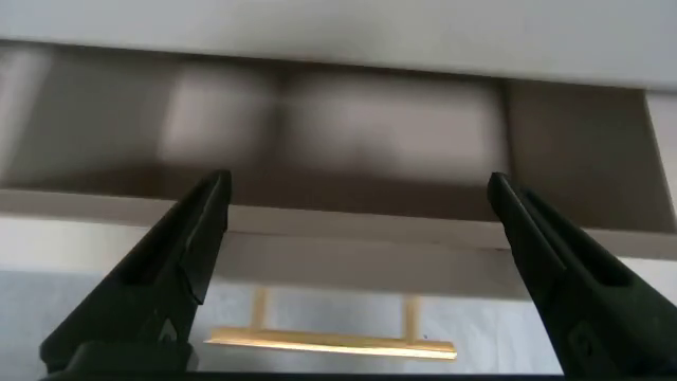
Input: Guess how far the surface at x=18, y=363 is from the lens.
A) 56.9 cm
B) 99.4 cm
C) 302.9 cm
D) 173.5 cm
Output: A)
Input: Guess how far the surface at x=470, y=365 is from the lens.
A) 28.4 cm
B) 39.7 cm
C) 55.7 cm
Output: C)
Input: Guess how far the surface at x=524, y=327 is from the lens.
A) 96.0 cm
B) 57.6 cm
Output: B)
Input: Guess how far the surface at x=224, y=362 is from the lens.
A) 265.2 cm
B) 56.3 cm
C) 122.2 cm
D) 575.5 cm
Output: B)
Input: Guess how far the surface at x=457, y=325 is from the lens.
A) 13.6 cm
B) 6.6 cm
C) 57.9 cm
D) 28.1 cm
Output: C)
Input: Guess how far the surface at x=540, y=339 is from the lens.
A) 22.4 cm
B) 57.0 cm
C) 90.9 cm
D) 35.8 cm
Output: B)
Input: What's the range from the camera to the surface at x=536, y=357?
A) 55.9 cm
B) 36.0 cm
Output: A)
